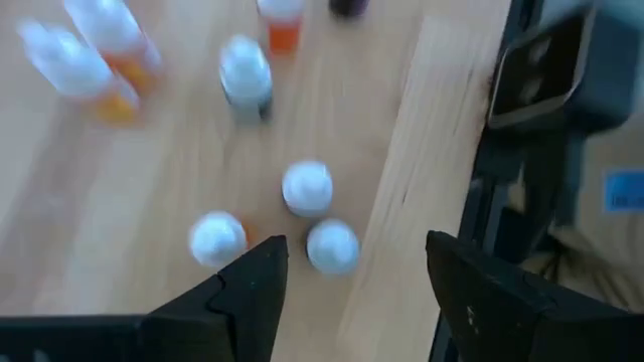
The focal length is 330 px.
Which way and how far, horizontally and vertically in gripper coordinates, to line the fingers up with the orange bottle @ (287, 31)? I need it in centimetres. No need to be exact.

The gripper should go 3 centimeters left and 7 centimeters up.

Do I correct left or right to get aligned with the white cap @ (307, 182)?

For the white cap @ (307, 182), it's left.

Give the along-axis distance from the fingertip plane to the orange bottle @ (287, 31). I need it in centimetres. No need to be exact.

That'd be 5 centimeters.

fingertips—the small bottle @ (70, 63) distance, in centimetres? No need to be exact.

About 11 centimeters straight-line.

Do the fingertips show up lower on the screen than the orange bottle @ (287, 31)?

Yes.

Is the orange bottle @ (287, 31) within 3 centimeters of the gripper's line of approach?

no

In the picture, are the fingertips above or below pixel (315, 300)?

The fingertips appear above pixel (315, 300) in the picture.

